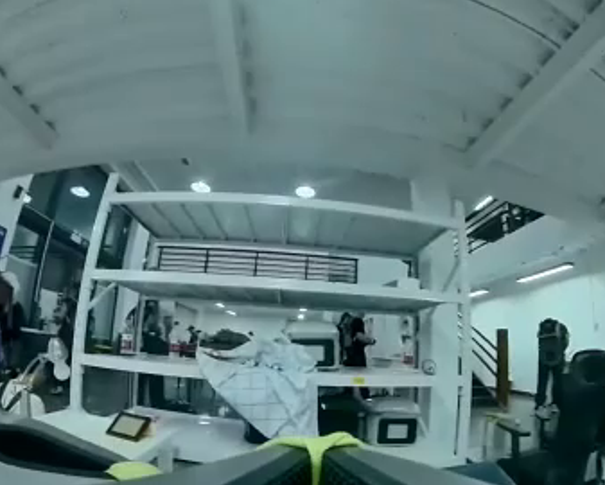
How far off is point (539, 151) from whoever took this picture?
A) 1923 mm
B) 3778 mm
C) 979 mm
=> A)
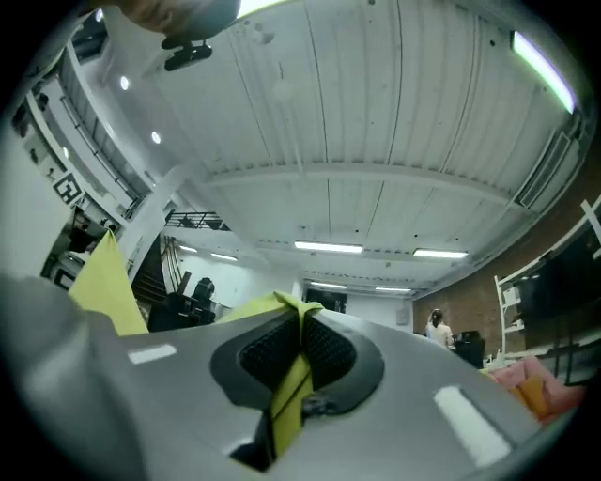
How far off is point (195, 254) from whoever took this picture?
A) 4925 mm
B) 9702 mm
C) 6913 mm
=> A)
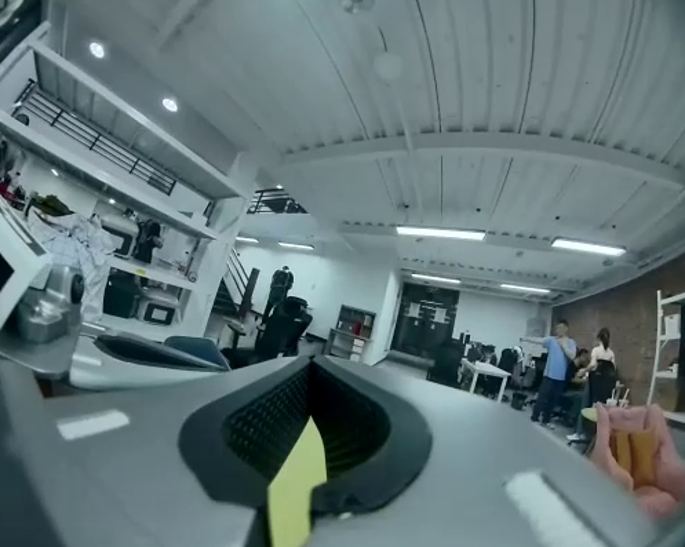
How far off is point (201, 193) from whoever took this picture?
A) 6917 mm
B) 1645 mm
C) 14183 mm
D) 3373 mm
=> B)
